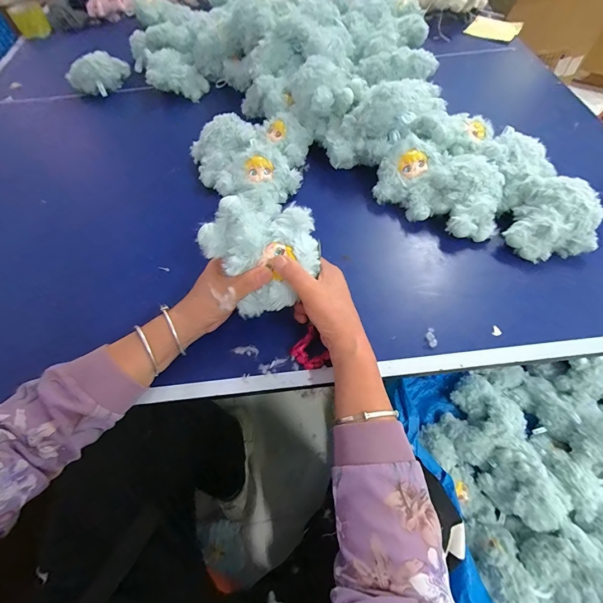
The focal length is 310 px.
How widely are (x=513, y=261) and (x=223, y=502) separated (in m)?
0.729

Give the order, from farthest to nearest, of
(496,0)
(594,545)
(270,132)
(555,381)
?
(496,0) > (555,381) > (594,545) > (270,132)

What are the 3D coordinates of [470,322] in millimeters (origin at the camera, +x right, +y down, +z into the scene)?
(221, 27, 410)

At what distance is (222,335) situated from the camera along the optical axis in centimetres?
40.7

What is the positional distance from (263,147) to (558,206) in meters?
0.427

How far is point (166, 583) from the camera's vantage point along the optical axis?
0.410 metres

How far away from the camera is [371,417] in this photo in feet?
1.015

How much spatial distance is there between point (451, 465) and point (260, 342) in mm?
629

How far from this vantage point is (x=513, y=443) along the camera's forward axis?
75.5 cm

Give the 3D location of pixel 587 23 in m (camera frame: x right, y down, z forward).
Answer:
(1.049, -1.021, 1.146)

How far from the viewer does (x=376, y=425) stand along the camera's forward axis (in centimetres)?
30.6

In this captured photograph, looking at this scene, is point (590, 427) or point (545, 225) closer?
point (545, 225)

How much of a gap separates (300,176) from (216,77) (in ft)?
1.291

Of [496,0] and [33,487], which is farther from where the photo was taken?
[496,0]

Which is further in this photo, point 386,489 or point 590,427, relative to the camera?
point 590,427

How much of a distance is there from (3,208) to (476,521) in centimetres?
115.0

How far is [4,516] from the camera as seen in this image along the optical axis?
0.272 metres

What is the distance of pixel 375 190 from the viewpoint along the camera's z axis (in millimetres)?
510

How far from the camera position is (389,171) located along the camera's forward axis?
1.621ft

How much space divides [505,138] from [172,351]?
57.6cm

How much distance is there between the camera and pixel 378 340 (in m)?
0.400

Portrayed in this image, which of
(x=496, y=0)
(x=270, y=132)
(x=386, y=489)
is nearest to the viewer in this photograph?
(x=386, y=489)

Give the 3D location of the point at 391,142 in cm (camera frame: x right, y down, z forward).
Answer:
(14.8, -26.2, 51.6)
